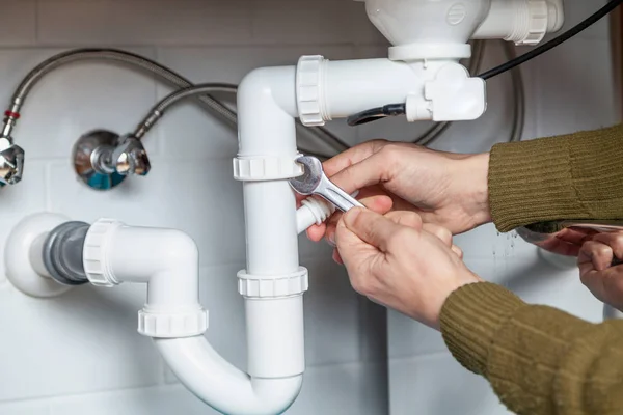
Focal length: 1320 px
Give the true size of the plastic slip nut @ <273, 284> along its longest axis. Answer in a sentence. The estimated length of the plastic slip nut @ <273, 284> is 2.3 inches.
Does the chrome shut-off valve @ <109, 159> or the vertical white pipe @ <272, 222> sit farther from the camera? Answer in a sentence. Measured from the camera, the farther of the chrome shut-off valve @ <109, 159> and the vertical white pipe @ <272, 222> is the chrome shut-off valve.
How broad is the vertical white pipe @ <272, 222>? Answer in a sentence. Edge to edge, the vertical white pipe @ <272, 222> spans 1.5 inches.
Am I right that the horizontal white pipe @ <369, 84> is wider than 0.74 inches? Yep.
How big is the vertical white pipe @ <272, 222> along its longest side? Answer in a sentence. At full length, the vertical white pipe @ <272, 222> measures close to 9.9 inches.
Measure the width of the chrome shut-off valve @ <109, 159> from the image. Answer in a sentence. The chrome shut-off valve @ <109, 159> is approximately 2.2 inches in width.
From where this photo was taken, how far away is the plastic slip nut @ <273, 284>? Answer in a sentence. From where the picture was taken, the plastic slip nut @ <273, 284> is about 42.3 inches away.
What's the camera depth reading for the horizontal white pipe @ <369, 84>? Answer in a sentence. Along the camera's viewing axis, the horizontal white pipe @ <369, 84> is 41.6 inches out.
